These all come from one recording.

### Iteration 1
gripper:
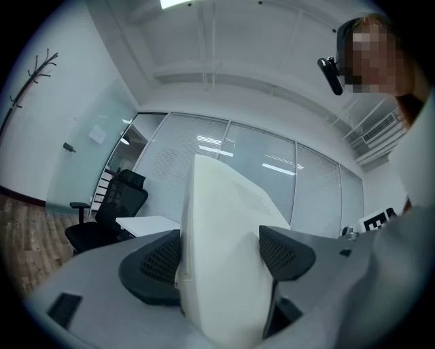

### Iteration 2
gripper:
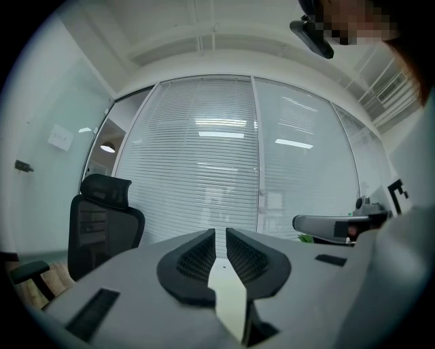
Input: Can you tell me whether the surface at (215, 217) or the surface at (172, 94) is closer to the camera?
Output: The surface at (215, 217)
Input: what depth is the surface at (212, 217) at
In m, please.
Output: 0.52 metres
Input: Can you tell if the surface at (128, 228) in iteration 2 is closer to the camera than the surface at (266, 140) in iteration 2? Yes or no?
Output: Yes
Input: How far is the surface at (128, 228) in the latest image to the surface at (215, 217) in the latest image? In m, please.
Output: 0.43 metres
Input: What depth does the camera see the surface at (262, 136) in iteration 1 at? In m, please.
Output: 1.28 metres
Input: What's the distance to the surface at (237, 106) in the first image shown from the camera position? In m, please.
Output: 1.45 metres
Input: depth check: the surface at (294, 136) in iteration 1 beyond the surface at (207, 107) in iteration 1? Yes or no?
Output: No
